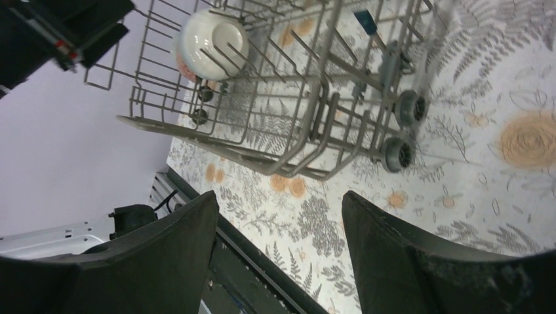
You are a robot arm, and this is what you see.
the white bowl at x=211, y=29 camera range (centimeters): 43
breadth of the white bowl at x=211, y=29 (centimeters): 11
